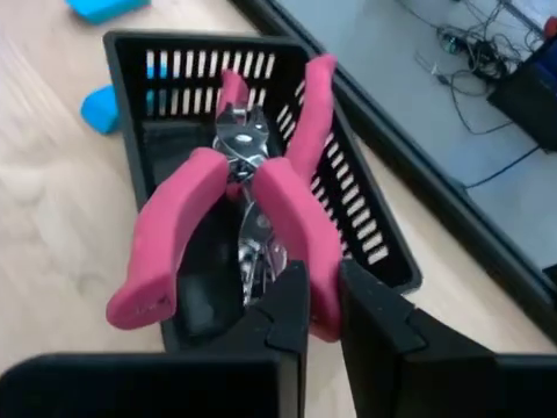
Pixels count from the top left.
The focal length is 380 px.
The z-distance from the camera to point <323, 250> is 11 cm.
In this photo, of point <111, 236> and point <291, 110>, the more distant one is point <291, 110>.
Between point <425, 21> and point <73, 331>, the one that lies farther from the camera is point <425, 21>.
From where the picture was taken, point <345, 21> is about 196 cm away.
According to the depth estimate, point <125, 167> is 21 cm from the camera.
